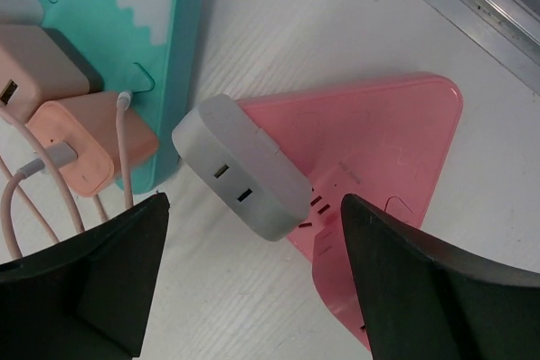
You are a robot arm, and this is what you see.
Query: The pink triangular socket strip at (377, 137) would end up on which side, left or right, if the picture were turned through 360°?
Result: right
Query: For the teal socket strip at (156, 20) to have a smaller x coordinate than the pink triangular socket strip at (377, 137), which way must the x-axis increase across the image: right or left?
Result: right
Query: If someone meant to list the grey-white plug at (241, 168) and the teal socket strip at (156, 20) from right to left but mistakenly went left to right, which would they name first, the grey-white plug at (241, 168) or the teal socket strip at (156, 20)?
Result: the teal socket strip
